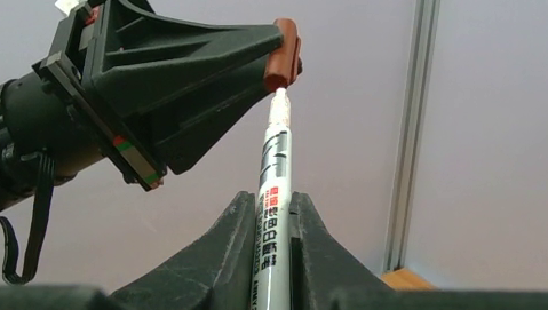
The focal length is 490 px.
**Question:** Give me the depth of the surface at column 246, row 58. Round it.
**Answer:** 21 centimeters

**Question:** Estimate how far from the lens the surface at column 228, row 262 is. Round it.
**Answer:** 9 centimeters

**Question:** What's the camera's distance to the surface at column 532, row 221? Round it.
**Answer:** 75 centimeters

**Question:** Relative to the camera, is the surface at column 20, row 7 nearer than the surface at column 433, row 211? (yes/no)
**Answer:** yes

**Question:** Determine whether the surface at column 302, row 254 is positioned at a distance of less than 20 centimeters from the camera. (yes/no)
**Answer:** yes

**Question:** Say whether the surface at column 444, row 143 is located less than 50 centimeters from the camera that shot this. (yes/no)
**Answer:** no

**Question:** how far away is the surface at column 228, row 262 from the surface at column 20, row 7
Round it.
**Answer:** 58 centimeters

